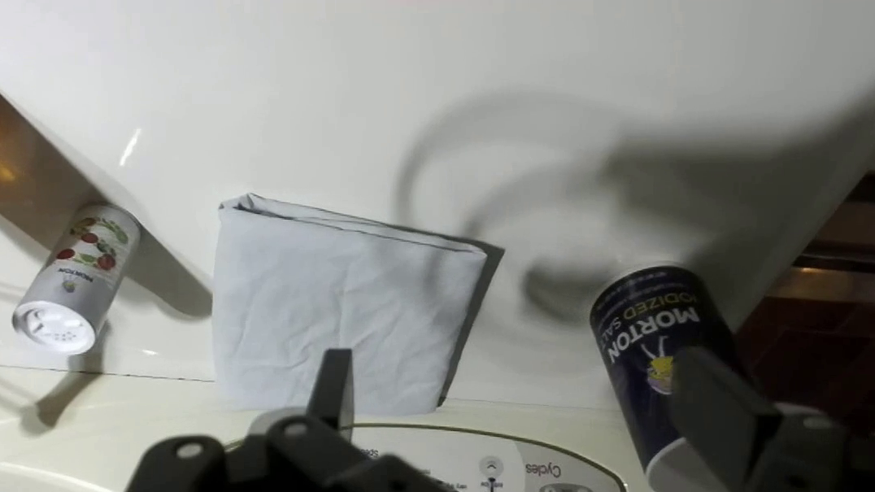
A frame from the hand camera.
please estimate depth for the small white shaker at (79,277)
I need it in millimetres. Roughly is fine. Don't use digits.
Three hundred twenty-two millimetres.
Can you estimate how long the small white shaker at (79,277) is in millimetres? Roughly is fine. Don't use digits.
Ninety-four millimetres.
